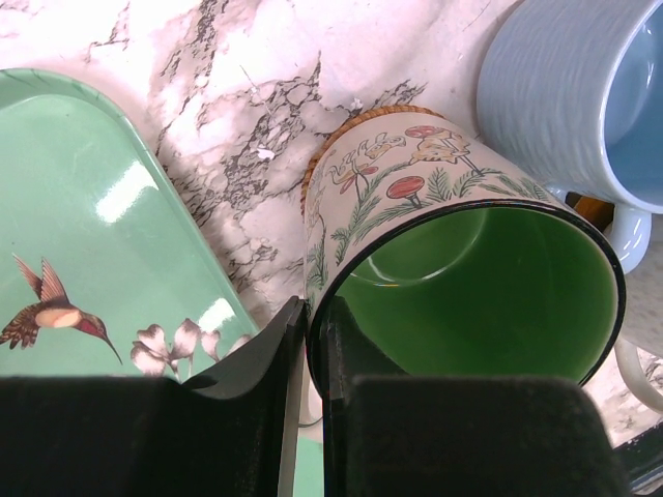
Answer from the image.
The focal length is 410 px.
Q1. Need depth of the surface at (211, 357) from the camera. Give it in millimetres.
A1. 261 millimetres or so.

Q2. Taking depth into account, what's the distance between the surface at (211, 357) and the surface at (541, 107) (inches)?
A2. About 9.0 inches, straight-line.

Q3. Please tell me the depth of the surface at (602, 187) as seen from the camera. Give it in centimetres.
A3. Its depth is about 15.9 centimetres.

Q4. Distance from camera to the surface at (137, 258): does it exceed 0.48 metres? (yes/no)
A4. No.

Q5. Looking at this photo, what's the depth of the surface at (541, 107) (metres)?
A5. 0.168 metres from the camera.

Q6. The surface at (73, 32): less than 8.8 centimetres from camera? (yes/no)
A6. No.

